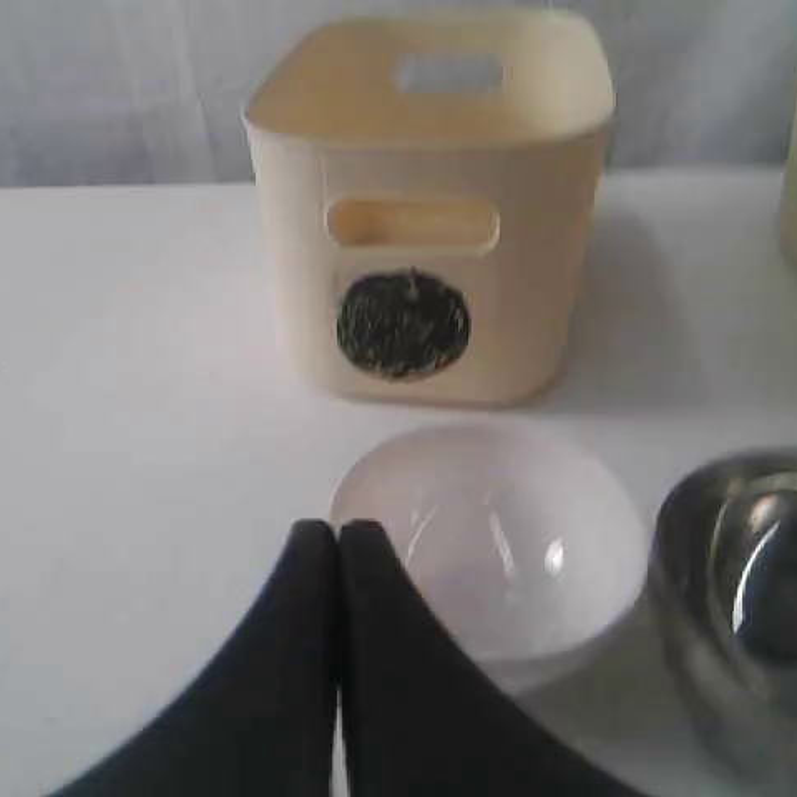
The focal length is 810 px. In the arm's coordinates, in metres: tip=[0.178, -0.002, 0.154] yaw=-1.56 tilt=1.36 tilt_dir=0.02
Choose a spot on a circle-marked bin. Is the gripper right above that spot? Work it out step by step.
Circle-marked bin: pixel (430, 198)
Spot straight below the gripper: below the image
Gap right in the image ≈ 0.044 m
Gap up in the image ≈ 0.261 m
Image right, in the arm's axes = (cos(yaw), sin(yaw)) = (cos(-1.56), sin(-1.56)) = (0.011, -1.000)
Image up, in the arm's axes = (-sin(yaw), cos(yaw)) = (1.000, 0.011)
Move = gap right × image right + gap up × image up = 0.044 × (0.011, -1.000) + 0.261 × (1.000, 0.011) = (0.261, -0.041) m
Goal = tip + move = (0.178, -0.002) + (0.261, -0.041) = (0.439, -0.043) m
Distance to move = √(0.261² + (-0.041)²) = 0.264 m
Lined up (within 0.02 m)? 0.264 ≥ 0.02, so no
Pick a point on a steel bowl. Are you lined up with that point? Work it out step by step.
Steel bowl: pixel (771, 616)
Spot straight below the gripper: below the image
Gap right in the image ≈ 0.139 m
Gap up in the image ≈ 0.095 m
Image right, in the arm's axes = (cos(yaw), sin(yaw)) = (cos(-1.56), sin(-1.56)) = (0.011, -1.000)
Image up, in the arm's axes = (-sin(yaw), cos(yaw)) = (1.000, 0.011)
Move = gap right × image right + gap up × image up = 0.139 × (0.011, -1.000) + 0.095 × (1.000, 0.011) = (0.097, -0.138) m
Goal = tip + move = (0.178, -0.002) + (0.097, -0.138) = (0.275, -0.140) m
Distance to move = √(0.097² + (-0.138)²) = 0.169 m
Lined up (within 0.02 m)? 0.169 ≥ 0.02, so no
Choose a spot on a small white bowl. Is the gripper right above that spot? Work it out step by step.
Small white bowl: pixel (497, 548)
Spot straight below the gripper: below the image
Gap right in the image ≈ 0.069 m
Gap up in the image ≈ 0.166 m
Image right, in the arm's axes = (cos(yaw), sin(yaw)) = (cos(-1.56), sin(-1.56)) = (0.011, -1.000)
Image up, in the arm's axes = (-sin(yaw), cos(yaw)) = (1.000, 0.011)
Move = gap right × image right + gap up × image up = 0.069 × (0.011, -1.000) + 0.166 × (1.000, 0.011) = (0.167, -0.067) m
Goal = tip + move = (0.178, -0.002) + (0.167, -0.067) = (0.345, -0.069) m
Distance to move = √(0.167² + (-0.067)²) = 0.180 m
Lined up (within 0.02 m)? 0.180 ≥ 0.02, so no
